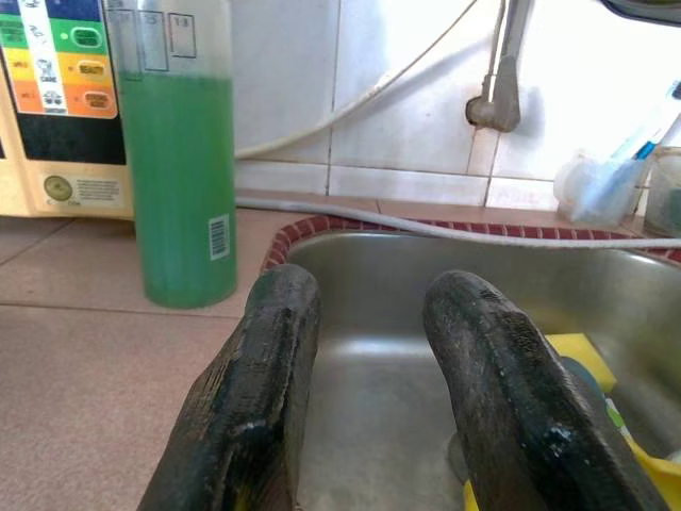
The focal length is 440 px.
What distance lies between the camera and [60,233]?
343 millimetres

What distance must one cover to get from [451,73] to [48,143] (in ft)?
1.219

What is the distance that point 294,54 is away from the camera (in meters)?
0.439

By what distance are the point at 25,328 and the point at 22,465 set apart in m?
0.100

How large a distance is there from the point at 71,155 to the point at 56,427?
0.202 m

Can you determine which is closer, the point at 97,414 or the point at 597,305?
the point at 97,414

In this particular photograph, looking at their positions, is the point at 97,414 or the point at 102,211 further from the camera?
the point at 102,211

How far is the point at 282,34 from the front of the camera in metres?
0.431

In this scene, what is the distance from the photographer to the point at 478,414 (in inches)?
2.85

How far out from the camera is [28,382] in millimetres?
195

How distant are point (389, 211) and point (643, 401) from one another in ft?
1.047

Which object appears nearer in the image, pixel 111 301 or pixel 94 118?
pixel 111 301

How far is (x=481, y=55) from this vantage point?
0.444 metres

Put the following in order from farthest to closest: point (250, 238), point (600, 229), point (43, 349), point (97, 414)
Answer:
point (600, 229) > point (250, 238) > point (43, 349) > point (97, 414)

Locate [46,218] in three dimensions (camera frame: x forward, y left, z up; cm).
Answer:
(36.7, 25.5, 3.0)

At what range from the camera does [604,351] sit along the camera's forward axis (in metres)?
0.476

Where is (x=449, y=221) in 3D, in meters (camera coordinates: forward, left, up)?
(0.450, -0.111, 0.033)

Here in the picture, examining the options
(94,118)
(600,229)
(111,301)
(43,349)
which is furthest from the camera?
(600,229)

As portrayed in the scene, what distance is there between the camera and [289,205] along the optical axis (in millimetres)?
432

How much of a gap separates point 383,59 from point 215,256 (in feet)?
0.978

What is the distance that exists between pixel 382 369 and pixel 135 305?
10.75 inches

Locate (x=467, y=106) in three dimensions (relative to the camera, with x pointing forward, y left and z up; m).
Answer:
(0.460, -0.133, 0.157)

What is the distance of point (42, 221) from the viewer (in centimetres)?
35.9
